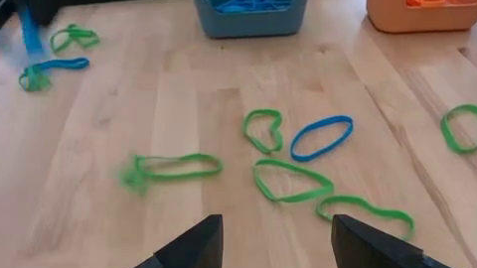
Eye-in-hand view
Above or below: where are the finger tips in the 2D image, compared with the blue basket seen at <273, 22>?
below
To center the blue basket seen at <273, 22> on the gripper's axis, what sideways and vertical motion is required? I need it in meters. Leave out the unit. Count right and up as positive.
[0.018, 0.104]
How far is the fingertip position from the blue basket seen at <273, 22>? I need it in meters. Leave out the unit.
0.380
